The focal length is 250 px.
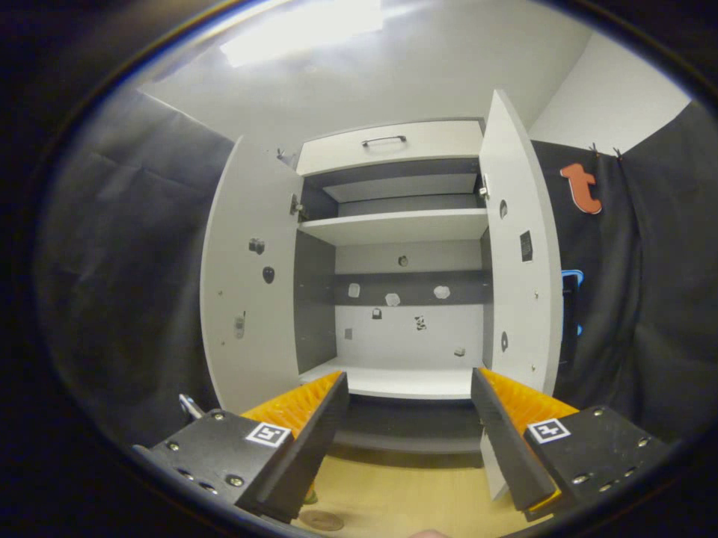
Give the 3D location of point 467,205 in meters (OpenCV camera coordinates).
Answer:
(0.356, -0.249, 0.717)

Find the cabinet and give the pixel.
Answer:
(399, 224)

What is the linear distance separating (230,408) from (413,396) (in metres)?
0.42

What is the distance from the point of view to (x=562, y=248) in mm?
658

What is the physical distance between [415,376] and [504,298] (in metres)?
0.41

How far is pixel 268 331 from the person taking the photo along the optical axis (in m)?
0.46

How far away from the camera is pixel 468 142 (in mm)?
472

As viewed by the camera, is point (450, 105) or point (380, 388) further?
point (450, 105)

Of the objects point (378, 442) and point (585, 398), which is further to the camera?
point (585, 398)

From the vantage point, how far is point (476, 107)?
1.49 meters

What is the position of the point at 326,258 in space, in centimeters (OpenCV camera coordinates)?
(-10.9, -4.1, 79.1)

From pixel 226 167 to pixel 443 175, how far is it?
539 mm

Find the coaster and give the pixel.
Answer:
[322,521]

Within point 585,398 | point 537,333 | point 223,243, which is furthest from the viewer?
point 585,398

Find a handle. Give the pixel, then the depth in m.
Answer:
[383,140], 0.550 m

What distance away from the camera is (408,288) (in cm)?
77.3

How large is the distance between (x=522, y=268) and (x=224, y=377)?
49.4cm

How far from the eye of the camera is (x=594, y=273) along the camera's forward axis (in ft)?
1.95

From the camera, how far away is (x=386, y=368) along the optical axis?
0.70 m

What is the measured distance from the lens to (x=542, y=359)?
185mm
